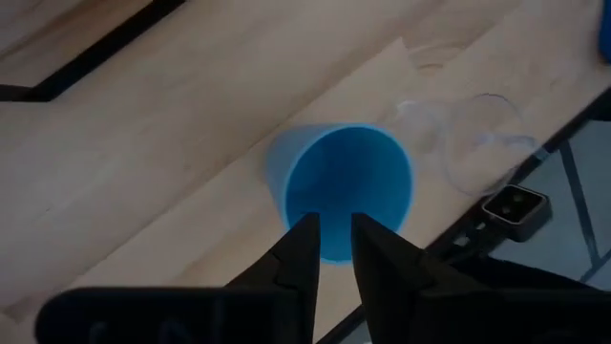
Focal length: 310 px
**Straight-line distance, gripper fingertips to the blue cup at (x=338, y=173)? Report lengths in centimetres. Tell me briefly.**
Distance from the claw tips to the blue cup at (x=338, y=173) is estimated at 13 cm.

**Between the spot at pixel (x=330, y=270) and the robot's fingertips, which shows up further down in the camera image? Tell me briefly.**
In the camera image, the spot at pixel (x=330, y=270) appears further down.

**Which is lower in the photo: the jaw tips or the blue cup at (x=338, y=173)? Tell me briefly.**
The jaw tips are lower in the photo.

